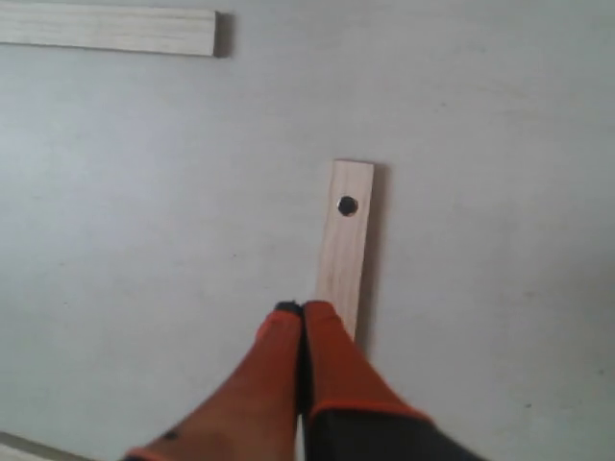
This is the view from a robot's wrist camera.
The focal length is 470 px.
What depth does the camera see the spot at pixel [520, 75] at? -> About 174 mm.
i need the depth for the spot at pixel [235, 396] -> Depth: 75 mm.
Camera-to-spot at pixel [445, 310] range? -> Maybe 191 mm.
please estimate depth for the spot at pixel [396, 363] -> I'd estimate 197 mm.
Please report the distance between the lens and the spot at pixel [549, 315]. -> About 183 mm from the camera.
